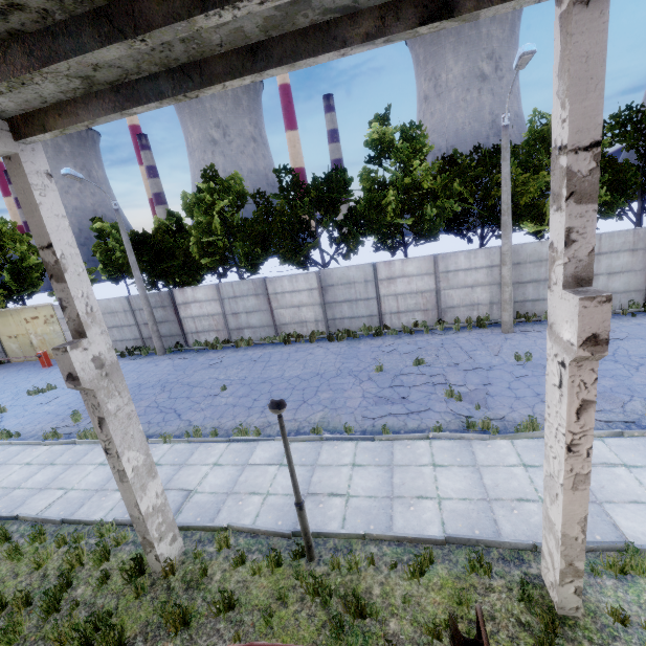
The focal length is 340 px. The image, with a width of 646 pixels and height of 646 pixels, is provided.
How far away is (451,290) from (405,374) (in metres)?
6.29

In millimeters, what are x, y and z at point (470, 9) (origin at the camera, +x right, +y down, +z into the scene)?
(1429, -3025, 3195)

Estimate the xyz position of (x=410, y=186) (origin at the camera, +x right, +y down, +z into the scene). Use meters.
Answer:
(4.85, -7.49, 18.33)

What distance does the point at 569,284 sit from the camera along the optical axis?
12.3ft

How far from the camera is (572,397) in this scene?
392cm

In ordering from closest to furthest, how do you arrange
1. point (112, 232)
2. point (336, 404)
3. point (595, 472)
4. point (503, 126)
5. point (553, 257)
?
point (553, 257) → point (595, 472) → point (336, 404) → point (503, 126) → point (112, 232)

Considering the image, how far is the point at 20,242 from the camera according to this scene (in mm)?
27691

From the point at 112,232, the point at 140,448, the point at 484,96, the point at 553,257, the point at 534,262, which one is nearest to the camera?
the point at 553,257

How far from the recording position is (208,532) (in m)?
7.42

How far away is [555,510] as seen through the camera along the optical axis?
15.2 ft

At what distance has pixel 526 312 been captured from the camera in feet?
52.4

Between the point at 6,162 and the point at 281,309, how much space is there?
47.4 ft

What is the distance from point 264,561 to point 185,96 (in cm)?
760

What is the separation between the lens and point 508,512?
262 inches

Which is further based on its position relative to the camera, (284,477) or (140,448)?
(284,477)

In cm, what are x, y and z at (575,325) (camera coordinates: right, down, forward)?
(272, 2, 357)

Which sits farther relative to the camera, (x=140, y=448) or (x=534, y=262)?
(x=534, y=262)

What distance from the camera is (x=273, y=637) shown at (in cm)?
530

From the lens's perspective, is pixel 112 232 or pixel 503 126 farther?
pixel 112 232

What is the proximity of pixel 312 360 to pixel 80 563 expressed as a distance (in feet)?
34.0

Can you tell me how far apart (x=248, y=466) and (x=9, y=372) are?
22718 mm

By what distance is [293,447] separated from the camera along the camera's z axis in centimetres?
977

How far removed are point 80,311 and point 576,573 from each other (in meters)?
8.24
